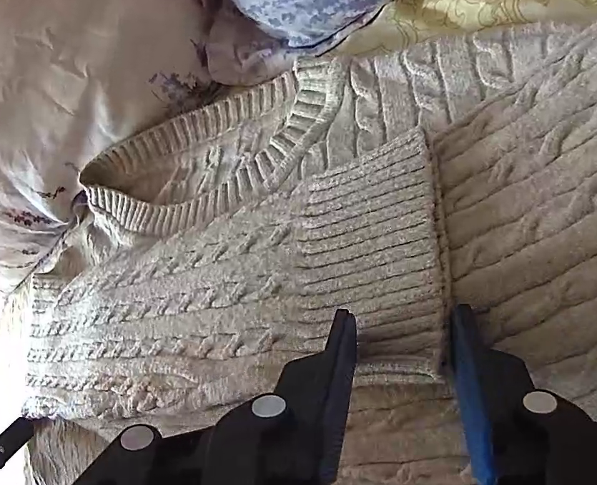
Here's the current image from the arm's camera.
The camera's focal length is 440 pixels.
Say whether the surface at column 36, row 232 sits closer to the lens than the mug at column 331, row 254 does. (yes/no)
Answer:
I can't spot any mug.
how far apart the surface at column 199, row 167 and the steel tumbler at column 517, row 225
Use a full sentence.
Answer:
I don't see the steel tumbler anywhere in the frame.
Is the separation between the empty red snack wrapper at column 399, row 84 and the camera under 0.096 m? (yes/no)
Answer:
I can't tell, because I don't see any empty red snack wrapper.
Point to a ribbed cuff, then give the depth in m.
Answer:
column 375, row 232, 0.141 m
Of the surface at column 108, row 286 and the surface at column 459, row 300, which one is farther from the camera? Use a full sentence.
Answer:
Depth comparison of the surface at column 459, row 300 and the surface at column 108, row 286: the farther is the surface at column 108, row 286.
